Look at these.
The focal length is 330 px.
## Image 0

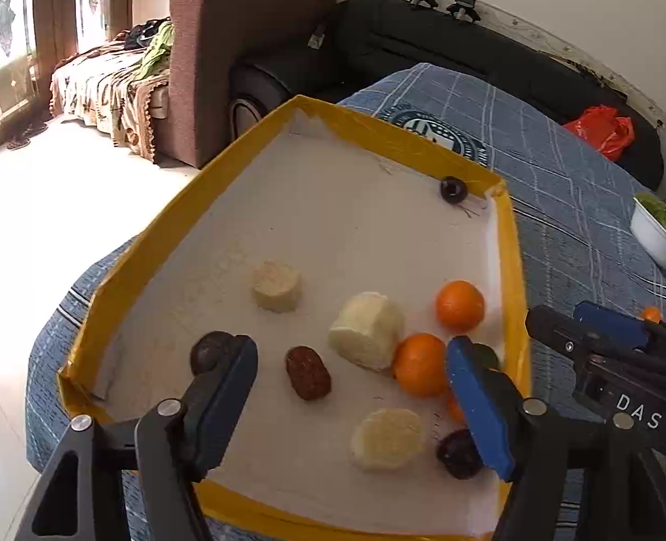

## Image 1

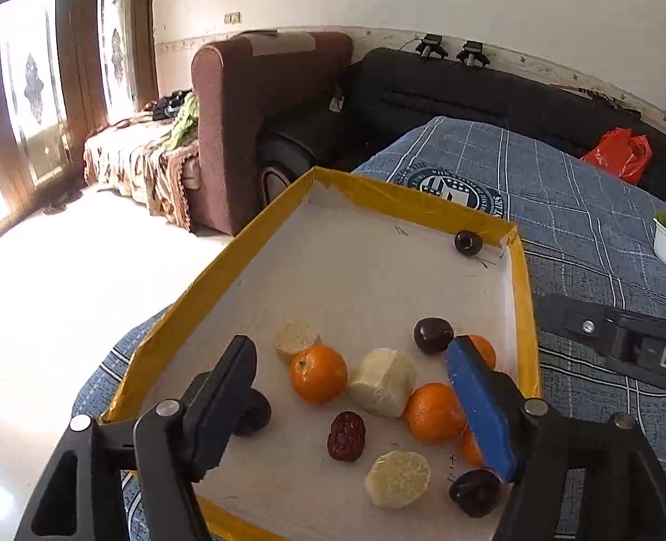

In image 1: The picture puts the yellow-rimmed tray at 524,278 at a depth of 0.244 m.
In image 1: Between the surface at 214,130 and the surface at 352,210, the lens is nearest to the surface at 352,210.
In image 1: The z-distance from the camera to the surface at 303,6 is 1.590 m.
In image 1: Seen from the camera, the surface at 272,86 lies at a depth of 1.233 m.
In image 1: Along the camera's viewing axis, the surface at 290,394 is 0.198 m out.
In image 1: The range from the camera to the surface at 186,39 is 2.110 m.
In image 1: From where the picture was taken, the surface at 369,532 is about 0.135 m away.
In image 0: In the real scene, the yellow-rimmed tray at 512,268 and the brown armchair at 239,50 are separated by 1.348 m, point to point.
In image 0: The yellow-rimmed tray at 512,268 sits 0.223 m from the camera.
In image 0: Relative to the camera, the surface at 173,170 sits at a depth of 1.391 m.
